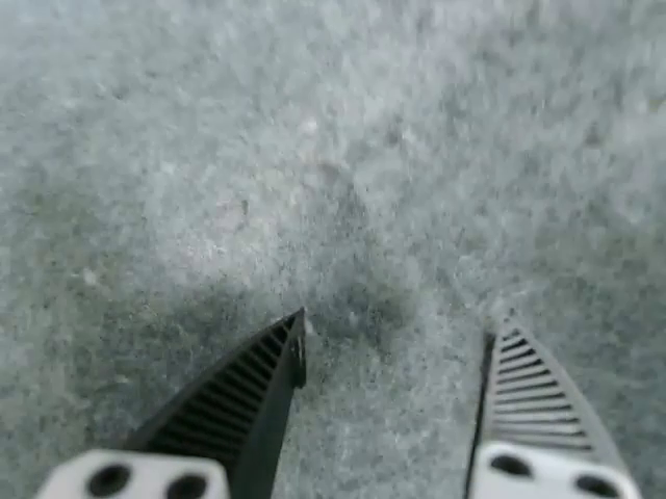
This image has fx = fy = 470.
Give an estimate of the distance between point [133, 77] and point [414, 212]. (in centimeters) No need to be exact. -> My estimate is 12 centimeters.
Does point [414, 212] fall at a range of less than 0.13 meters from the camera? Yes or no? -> no
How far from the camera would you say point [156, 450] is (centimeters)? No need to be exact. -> Somewhere near 8 centimeters.
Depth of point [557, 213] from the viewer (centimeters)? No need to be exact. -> About 16 centimeters.
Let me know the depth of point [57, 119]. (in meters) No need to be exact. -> It's about 0.19 meters away.
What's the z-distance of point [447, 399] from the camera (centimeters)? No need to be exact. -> Close to 15 centimeters.
